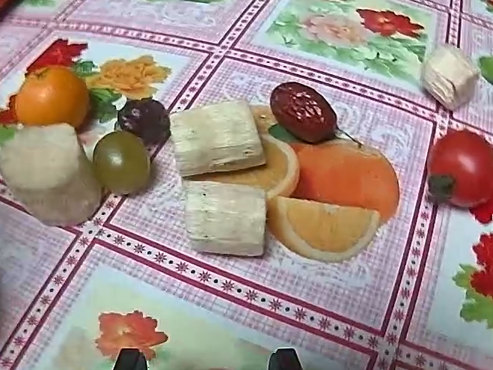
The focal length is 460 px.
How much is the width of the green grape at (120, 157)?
22 mm
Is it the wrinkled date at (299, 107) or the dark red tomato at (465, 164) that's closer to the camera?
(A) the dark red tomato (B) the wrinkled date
A
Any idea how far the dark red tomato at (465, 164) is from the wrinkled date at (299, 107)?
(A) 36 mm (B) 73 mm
B
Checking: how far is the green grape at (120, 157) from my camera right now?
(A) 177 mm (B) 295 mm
A
